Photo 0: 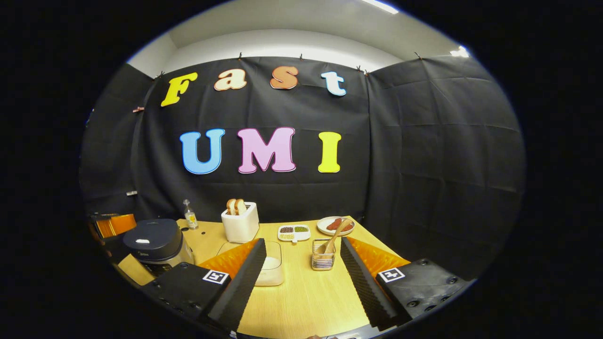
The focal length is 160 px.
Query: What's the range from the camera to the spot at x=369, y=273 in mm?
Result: 68mm
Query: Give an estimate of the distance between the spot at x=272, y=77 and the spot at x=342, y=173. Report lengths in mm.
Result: 959mm
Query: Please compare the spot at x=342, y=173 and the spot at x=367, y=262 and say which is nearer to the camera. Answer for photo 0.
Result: the spot at x=367, y=262
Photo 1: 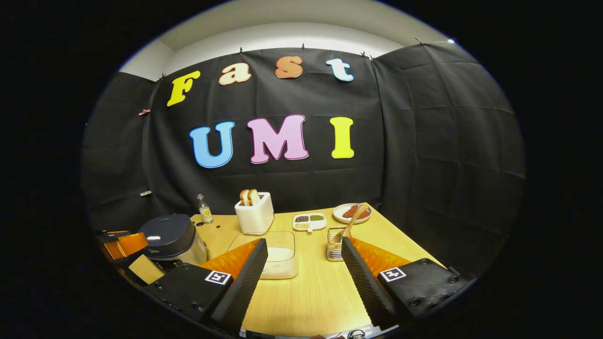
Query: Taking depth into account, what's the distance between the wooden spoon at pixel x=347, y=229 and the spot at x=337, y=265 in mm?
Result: 144mm
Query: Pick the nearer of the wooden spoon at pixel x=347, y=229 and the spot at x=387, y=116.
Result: the wooden spoon at pixel x=347, y=229
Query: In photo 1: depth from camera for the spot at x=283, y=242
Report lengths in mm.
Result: 489mm
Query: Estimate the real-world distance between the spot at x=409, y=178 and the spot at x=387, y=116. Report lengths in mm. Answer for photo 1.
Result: 572mm
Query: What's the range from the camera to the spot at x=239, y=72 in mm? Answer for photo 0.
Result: 788mm
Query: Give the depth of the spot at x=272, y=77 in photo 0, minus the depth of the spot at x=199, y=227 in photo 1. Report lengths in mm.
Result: 202mm
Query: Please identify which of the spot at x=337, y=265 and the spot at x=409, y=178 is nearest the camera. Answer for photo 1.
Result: the spot at x=337, y=265
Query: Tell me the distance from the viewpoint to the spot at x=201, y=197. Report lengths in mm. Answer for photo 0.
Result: 800mm
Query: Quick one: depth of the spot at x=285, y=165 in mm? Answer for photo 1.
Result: 919mm
